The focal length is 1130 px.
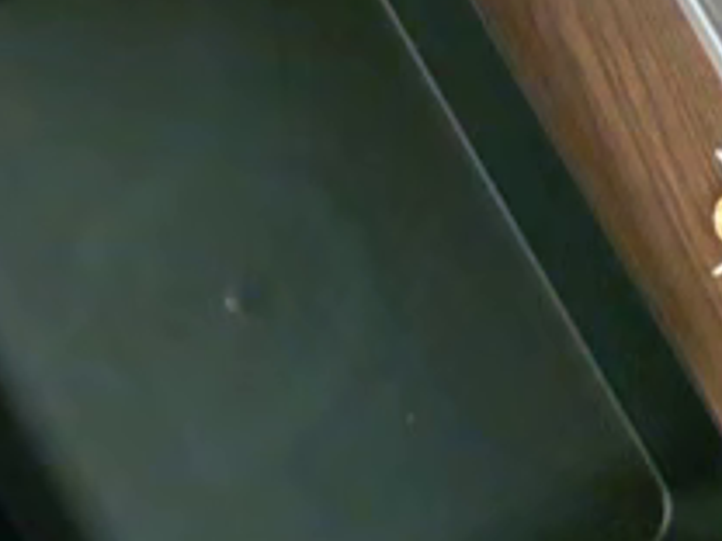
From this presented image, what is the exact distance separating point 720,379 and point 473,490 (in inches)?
3.42

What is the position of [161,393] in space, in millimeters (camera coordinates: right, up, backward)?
(-56, -36, -330)

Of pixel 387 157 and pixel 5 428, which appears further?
pixel 387 157

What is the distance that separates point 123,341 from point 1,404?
0.037 meters

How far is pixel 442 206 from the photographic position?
347 millimetres

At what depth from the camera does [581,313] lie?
33.8 centimetres

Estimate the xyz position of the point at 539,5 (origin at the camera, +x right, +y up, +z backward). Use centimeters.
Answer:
(5.8, 8.4, -36.5)

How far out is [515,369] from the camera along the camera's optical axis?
339 millimetres

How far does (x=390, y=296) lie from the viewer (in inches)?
13.40

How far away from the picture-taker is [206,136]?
1.134 feet

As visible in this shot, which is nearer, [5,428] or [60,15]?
[5,428]

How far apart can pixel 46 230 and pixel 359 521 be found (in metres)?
0.123

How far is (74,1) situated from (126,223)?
0.069 metres

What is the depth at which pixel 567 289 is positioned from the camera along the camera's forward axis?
1.113 ft

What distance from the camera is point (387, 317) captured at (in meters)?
0.339

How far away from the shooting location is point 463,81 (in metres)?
0.344
